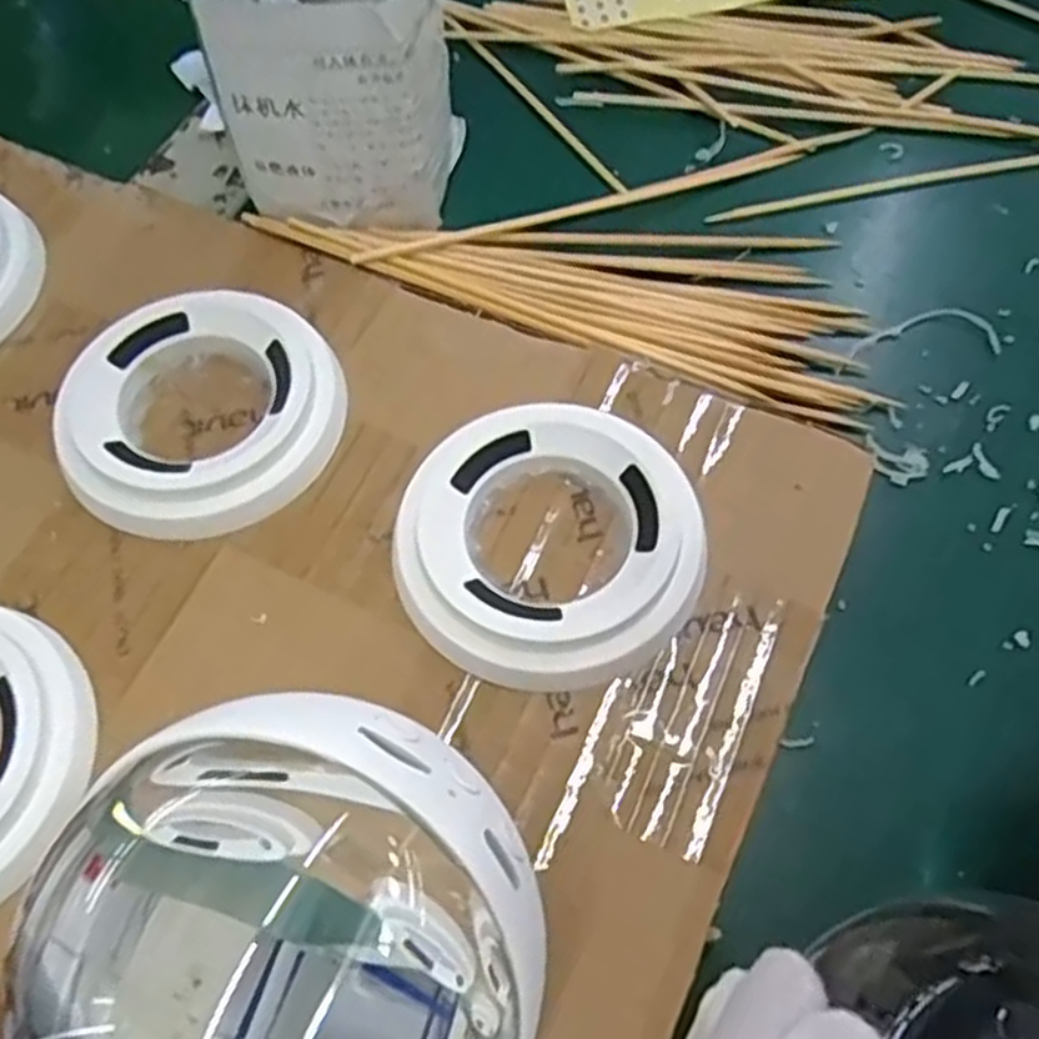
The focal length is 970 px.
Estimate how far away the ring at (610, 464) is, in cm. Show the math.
Opposite edges: (392, 547), (706, 547)
Real size ≈ 7.4 cm
Size in pixels = 706 − 392 = 314 px
Depth = focal length × real size / size in pixels = 970 × 7.4 / 314 = 22.9 cm
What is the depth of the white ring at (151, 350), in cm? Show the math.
Opposite edges: (52, 416), (346, 414)
Real size ≈ 7.5 cm
Size in pixels = √((346 − 52)² + (416 − 414)²) = 294 px
Depth = focal length × real size / size in pixels = 970 × 7.5 / 294 = 24.7 cm
